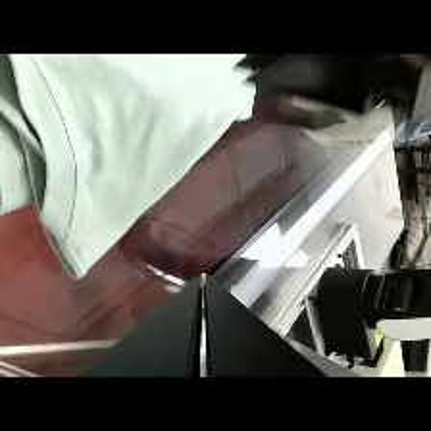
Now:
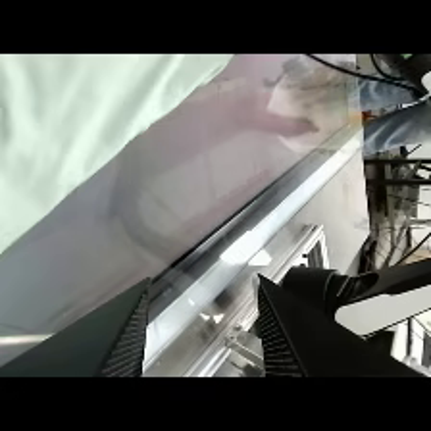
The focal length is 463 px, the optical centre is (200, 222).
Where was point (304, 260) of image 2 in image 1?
[339, 260]
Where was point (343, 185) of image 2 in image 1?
[376, 180]
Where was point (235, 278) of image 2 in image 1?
[273, 280]
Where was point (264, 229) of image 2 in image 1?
[299, 231]
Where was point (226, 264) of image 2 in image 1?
[262, 269]
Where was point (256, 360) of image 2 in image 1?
hidden
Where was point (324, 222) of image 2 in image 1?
[358, 219]
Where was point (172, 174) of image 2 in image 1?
[207, 182]
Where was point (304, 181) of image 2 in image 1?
[337, 180]
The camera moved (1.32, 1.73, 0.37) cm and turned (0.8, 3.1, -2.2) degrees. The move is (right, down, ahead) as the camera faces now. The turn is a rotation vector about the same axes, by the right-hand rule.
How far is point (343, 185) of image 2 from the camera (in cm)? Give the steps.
Same point in image 1: (376, 180)
Lens distortion: small
With the camera's turn undone = (376, 180) rotated by (-0.8, -3.1, 2.2) degrees = (349, 193)
Parallax in y = 193 - 185 = 8 px, too small to triangulate
Depth ≈ 101.4 cm
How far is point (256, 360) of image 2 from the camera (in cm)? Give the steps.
Same point in image 1: hidden, so can't triangulate
Depth ≈ 56.0 cm
